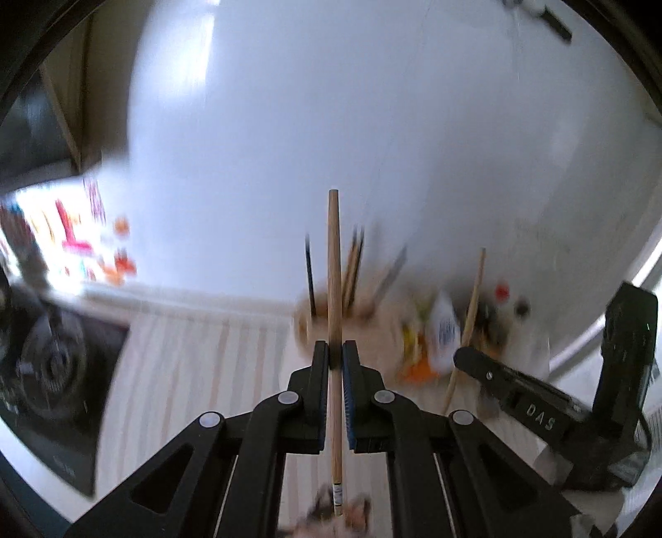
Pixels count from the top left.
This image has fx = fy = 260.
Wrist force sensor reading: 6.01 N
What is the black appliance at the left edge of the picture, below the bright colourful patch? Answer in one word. Stove
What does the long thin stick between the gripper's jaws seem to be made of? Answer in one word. Wood
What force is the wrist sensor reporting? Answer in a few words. 6.01 N
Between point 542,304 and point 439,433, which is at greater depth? point 542,304
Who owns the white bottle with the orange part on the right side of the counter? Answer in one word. Unknown
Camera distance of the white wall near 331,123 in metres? 0.223
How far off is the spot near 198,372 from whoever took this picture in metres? 0.393
